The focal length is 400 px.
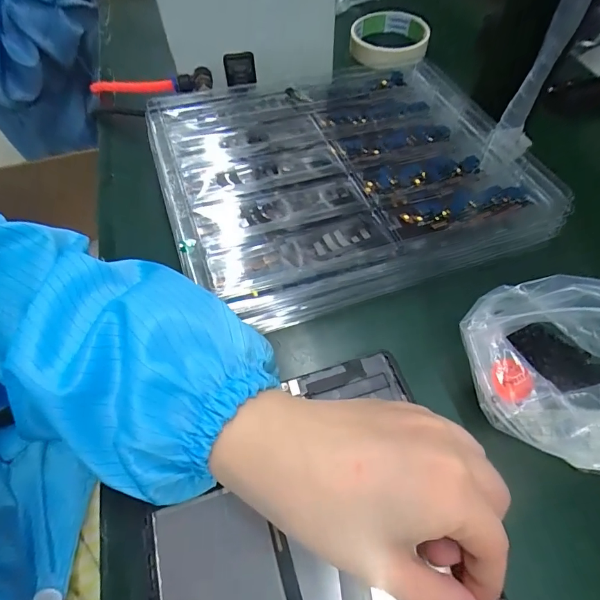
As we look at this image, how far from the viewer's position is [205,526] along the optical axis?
19.7 cm

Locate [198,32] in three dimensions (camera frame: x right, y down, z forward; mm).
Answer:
(-117, -310, 465)

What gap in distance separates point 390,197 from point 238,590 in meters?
0.256

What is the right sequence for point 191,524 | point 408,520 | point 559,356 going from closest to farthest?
point 408,520, point 191,524, point 559,356

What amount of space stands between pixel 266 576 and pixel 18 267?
19.9 cm

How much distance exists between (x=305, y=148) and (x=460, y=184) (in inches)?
4.88

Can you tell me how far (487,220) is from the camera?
288mm

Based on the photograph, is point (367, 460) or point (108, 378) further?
point (108, 378)

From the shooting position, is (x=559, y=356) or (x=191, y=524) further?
(x=559, y=356)

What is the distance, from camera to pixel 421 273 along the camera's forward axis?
288mm

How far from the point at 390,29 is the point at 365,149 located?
26.4 centimetres

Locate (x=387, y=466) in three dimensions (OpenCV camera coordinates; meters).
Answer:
(0.033, 0.063, 0.152)

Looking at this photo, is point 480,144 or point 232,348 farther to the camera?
point 480,144

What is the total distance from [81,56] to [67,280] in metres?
0.606

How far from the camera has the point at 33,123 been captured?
708mm

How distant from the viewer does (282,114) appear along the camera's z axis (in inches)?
13.85

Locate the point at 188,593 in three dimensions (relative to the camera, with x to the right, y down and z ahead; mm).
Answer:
(-51, 133, 182)

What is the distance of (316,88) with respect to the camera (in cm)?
37.6

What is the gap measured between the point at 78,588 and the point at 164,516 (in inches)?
9.07

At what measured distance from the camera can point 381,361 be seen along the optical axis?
0.236 m

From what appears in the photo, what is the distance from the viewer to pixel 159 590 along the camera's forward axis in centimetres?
18.3

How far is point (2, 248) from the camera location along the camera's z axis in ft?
0.709

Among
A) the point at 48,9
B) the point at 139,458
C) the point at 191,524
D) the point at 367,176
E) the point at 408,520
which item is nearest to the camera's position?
the point at 408,520
